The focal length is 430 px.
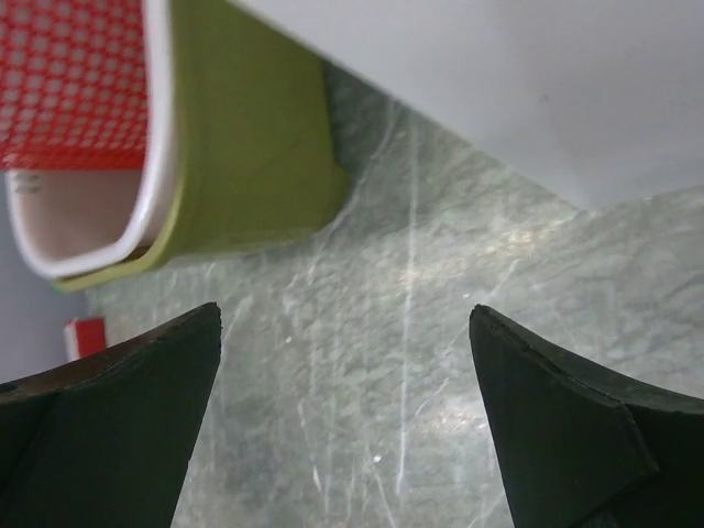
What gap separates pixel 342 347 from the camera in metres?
0.396

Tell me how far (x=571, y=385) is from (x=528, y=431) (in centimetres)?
2.3

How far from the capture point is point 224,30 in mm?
261

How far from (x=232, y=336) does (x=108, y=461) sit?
1.421 ft

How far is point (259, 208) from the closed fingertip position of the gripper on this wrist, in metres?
0.175

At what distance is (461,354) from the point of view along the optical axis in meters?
0.323

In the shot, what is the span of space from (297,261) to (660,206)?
0.979ft

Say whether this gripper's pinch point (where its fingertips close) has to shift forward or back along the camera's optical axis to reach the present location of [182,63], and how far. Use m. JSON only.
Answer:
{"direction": "forward", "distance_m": 0.078}

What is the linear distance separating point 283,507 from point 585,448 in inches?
18.61

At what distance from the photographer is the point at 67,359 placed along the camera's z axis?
0.758 meters

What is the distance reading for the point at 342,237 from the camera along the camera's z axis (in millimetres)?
388

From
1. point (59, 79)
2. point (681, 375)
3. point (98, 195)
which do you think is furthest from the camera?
point (98, 195)

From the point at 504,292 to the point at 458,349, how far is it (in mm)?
57

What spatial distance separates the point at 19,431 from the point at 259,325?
414mm

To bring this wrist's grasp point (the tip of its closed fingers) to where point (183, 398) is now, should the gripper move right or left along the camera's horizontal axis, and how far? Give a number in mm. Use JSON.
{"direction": "left", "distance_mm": 43}

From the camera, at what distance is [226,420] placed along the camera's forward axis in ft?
1.711

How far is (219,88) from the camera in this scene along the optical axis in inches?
9.99

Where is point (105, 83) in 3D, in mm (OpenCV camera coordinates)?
(-173, -121, 289)

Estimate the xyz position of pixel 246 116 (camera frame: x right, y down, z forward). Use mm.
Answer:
(-73, -93, 276)

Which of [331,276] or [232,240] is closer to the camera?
[232,240]

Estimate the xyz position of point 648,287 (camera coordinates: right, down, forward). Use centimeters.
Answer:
(16.6, 1.5, 24.7)

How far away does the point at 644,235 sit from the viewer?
0.246 meters

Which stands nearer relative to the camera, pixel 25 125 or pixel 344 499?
pixel 25 125

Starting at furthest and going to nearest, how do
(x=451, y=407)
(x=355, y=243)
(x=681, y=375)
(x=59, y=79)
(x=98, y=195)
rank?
(x=98, y=195) → (x=355, y=243) → (x=451, y=407) → (x=59, y=79) → (x=681, y=375)

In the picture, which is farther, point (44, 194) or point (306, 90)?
point (44, 194)

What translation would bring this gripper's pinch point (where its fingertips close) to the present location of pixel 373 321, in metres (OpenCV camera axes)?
(0.016, 0.033, 0.224)

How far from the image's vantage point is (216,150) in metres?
0.253
